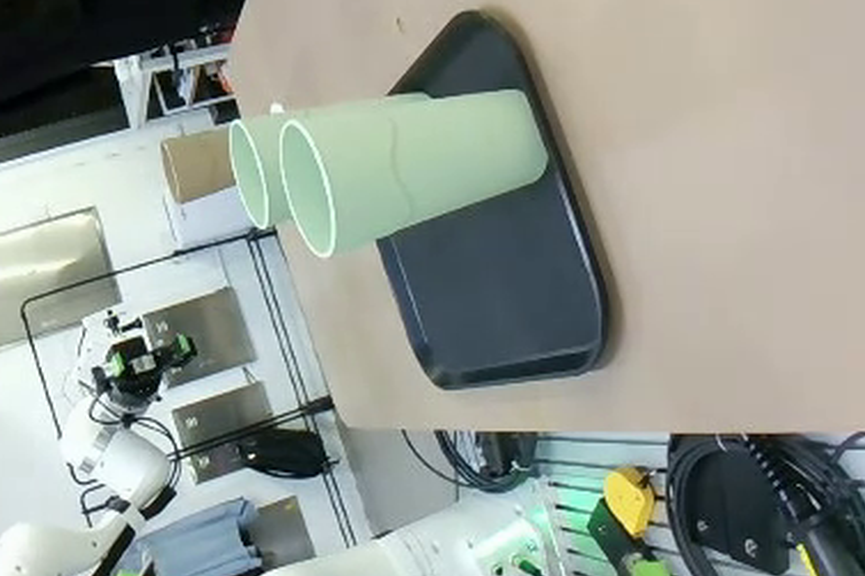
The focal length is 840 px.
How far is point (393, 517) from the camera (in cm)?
403.7
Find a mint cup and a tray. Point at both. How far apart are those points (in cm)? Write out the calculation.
Mint cup: at (365, 170), depth ≈ 47.0 cm
Tray: at (499, 290), depth ≈ 65.0 cm
Gap in the image plane ≈ 11.7 cm
Depth gap = 65.0 - 47.0 = 18.0 cm
Total distance = sqrt(gap in the image plane^2 + depth gap^2) = sqrt(11.7^2 + 18.0^2) = 21.5 cm
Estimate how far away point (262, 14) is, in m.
0.978
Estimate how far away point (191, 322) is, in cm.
416.9
